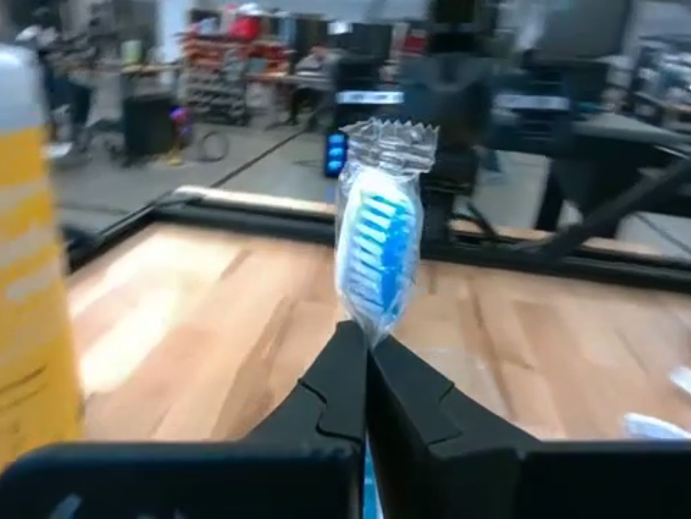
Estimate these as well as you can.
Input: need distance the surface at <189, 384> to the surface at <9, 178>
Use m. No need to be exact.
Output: About 0.22 meters.
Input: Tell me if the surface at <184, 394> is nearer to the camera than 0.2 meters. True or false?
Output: False.
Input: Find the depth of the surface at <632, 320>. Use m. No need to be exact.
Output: About 0.52 meters.
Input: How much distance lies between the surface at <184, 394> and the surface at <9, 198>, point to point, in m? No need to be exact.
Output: About 0.21 meters.
